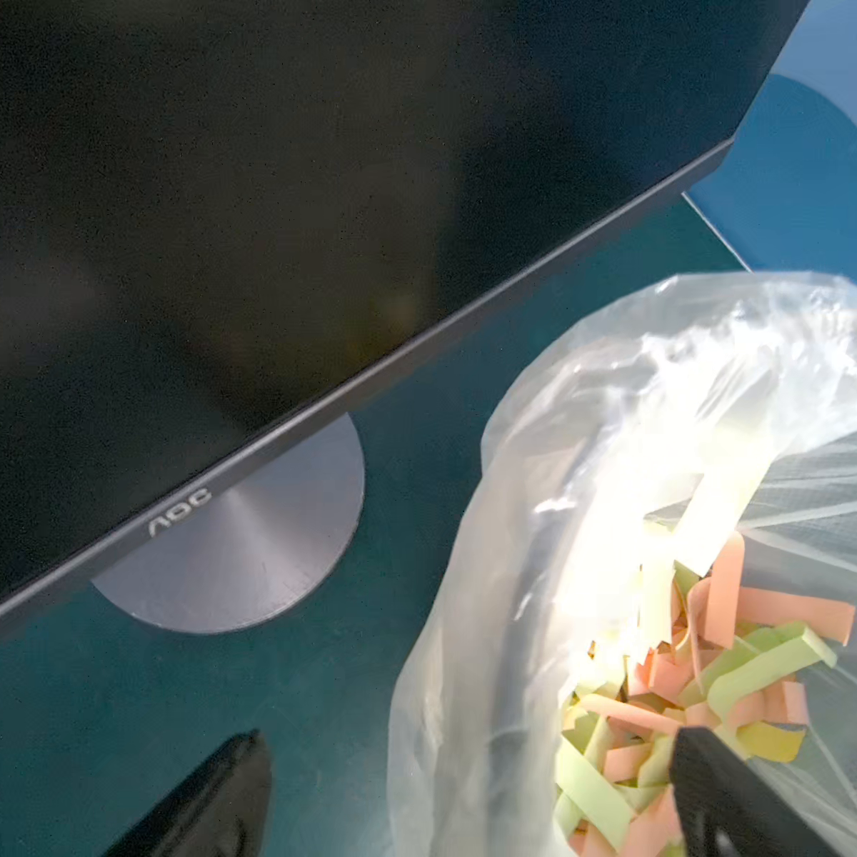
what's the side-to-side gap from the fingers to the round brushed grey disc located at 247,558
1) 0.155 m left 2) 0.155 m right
1
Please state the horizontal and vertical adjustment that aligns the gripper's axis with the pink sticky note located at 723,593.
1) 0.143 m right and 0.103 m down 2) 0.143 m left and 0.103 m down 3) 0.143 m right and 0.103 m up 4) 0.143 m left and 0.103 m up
1
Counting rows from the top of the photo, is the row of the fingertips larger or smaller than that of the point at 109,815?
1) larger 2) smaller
2
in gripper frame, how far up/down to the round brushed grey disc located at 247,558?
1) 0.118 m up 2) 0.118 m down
2
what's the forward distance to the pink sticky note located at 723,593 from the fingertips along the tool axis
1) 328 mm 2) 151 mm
2
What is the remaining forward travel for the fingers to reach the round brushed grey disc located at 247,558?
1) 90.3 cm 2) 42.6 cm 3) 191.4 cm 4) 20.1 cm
4
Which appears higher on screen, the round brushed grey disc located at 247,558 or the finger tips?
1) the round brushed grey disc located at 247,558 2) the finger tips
1
